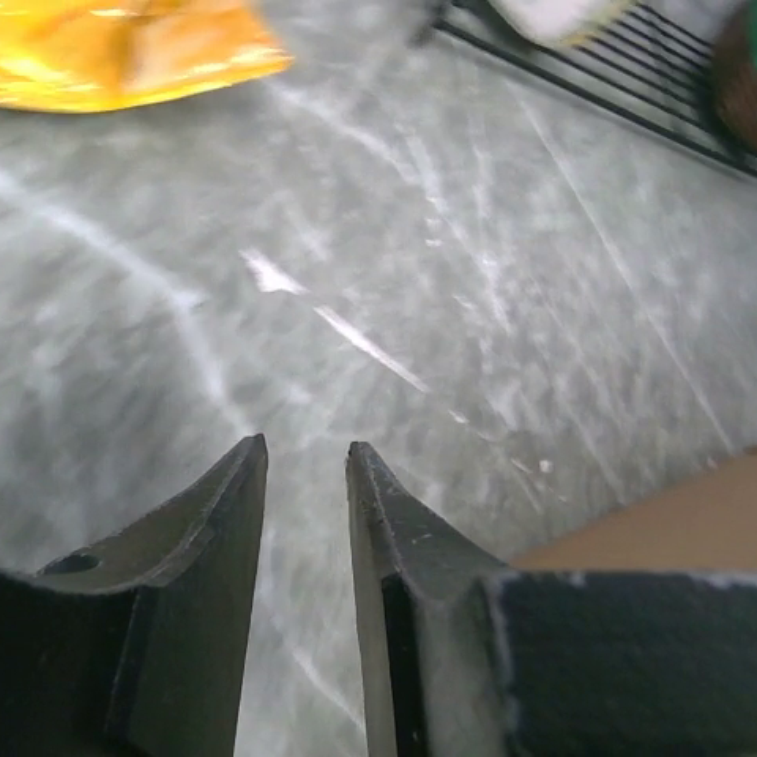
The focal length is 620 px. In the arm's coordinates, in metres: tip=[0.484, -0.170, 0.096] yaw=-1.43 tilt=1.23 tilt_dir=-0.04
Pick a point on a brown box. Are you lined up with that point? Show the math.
Brown box: at (702, 524)
Where the gripper would land if lowered straight down: (209, 492)
Gap right in the picture ≈ 0.208 m
Gap up in the picture ≈ -0.004 m
Picture right, in the arm's axes = (cos(yaw), sin(yaw)) = (cos(-1.43), sin(-1.43)) = (0.140, -0.990)
Picture up, in the arm's axes = (-sin(yaw), cos(yaw)) = (0.990, 0.140)
Move = gap right · picture right + gap up · picture up = 0.208 · (0.140, -0.990) + (-0.004) · (0.990, 0.140) = (0.025, -0.206) m
Goal = tip + move = (0.484, -0.170) + (0.025, -0.206) = (0.509, -0.376) m
Length of the move = √(0.025² + (-0.206)²) = 0.208 m
Lined up (within 0.02 m)? 0.208 ≥ 0.02, so no
